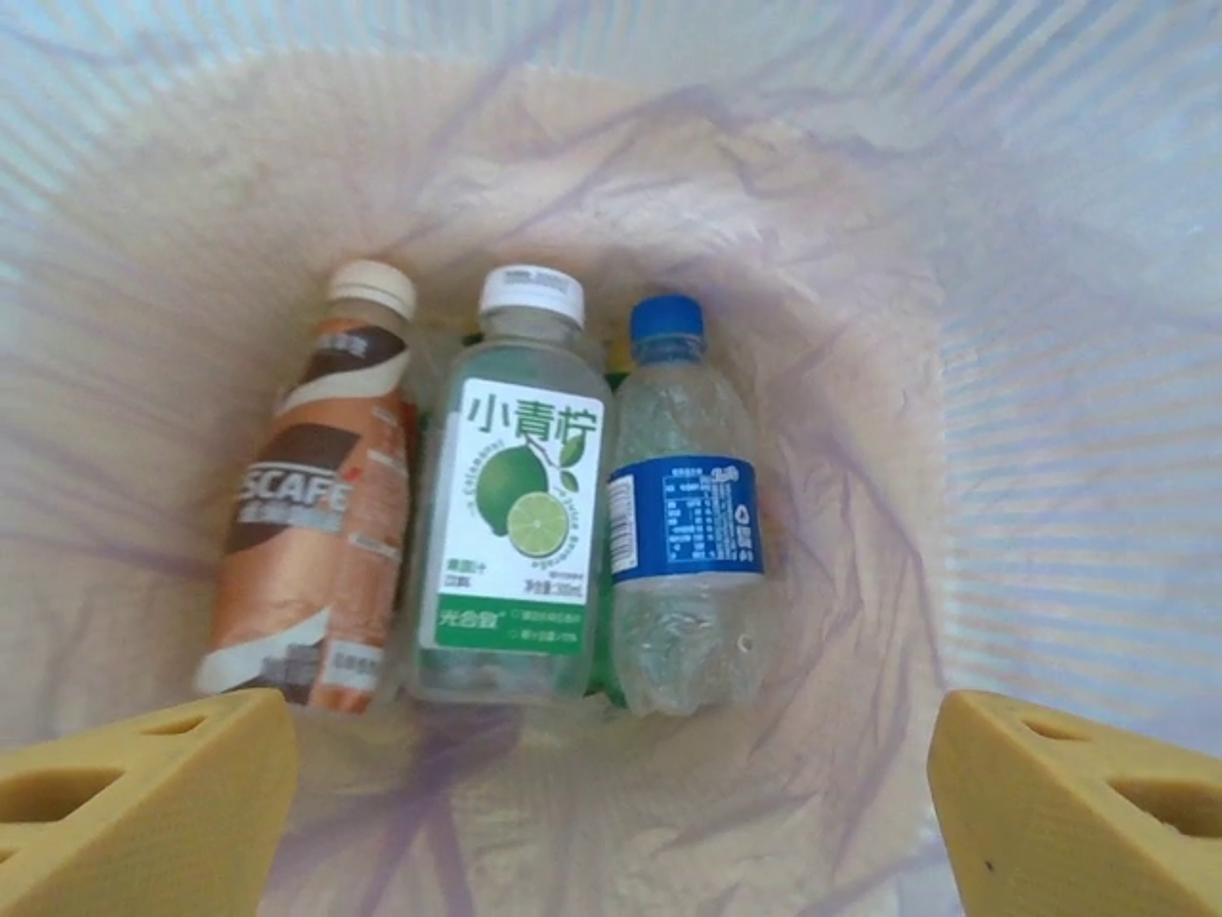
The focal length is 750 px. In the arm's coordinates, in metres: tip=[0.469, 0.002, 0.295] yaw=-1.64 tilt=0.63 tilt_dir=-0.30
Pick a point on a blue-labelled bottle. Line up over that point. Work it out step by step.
Blue-labelled bottle: at (684, 535)
Going straight down, the gripper lands at: (532, 621)
Offset right in the image ≈ 0.051 m
Offset up in the image ≈ 0.030 m
Image right, in the arm's axes = (cos(yaw), sin(yaw)) = (cos(-1.64), sin(-1.64)) = (-0.069, -0.998)
Image up, in the arm's axes = (-sin(yaw), cos(yaw)) = (0.998, -0.069)
Move = offset right * image right + offset up * image up = 0.051 * (-0.069, -0.998) + 0.030 * (0.998, -0.069) = (0.026, -0.053) m
Target = tip + move = (0.469, 0.002) + (0.026, -0.053) = (0.495, -0.051) m
Distance to move = sqrt(0.026^2 + (-0.053)^2) = 0.059 m
Lined up already (within 0.02 m)? 0.059 >= 0.02, so no
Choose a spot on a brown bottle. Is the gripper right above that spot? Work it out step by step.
Brown bottle: at (316, 535)
Going straight down, the gripper lands at: (532, 621)
Offset right in the image ≈ -0.070 m
Offset up in the image ≈ 0.028 m
Image right, in the arm's axes = (cos(yaw), sin(yaw)) = (cos(-1.64), sin(-1.64)) = (-0.069, -0.998)
Image up, in the arm's axes = (-sin(yaw), cos(yaw)) = (0.998, -0.069)
Move = offset right * image right + offset up * image up = -0.070 * (-0.069, -0.998) + 0.028 * (0.998, -0.069) = (0.033, 0.068) m
Target = tip + move = (0.469, 0.002) + (0.033, 0.068) = (0.502, 0.070) m
Distance to move = sqrt(0.033^2 + 0.068^2) = 0.076 m
Lined up (within 0.02 m)? 0.076 >= 0.02, so no
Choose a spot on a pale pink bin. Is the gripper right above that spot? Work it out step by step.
Pale pink bin: at (1070, 383)
Going straight down, the gripper lands at: (532, 621)
Offset right in the image ≈ 0.101 m
Offset up in the image ≈ 0.057 m
Image right, in the arm's axes = (cos(yaw), sin(yaw)) = (cos(-1.64), sin(-1.64)) = (-0.069, -0.998)
Image up, in the arm's axes = (-sin(yaw), cos(yaw)) = (0.998, -0.069)
Move = offset right * image right + offset up * image up = 0.101 * (-0.069, -0.998) + 0.057 * (0.998, -0.069) = (0.050, -0.105) m
Target = tip + move = (0.469, 0.002) + (0.050, -0.105) = (0.519, -0.103) m
Distance to move = sqrt(0.050^2 + (-0.105)^2) = 0.116 m
Lined up (within 0.02 m)? 0.116 >= 0.02, so no
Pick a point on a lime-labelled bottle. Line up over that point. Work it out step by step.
Lime-labelled bottle: at (512, 516)
Going straight down, the gripper lands at: (532, 621)
Offset right in the image ≈ -0.008 m
Offset up in the image ≈ 0.037 m
Image right, in the arm's axes = (cos(yaw), sin(yaw)) = (cos(-1.64), sin(-1.64)) = (-0.069, -0.998)
Image up, in the arm's axes = (-sin(yaw), cos(yaw)) = (0.998, -0.069)
Move = offset right * image right + offset up * image up = -0.008 * (-0.069, -0.998) + 0.037 * (0.998, -0.069) = (0.037, 0.005) m
Target = tip + move = (0.469, 0.002) + (0.037, 0.005) = (0.506, 0.007) m
Distance to move = sqrt(0.037^2 + 0.005^2) = 0.037 m
Lined up already (within 0.02 m)? 0.037 >= 0.02, so no
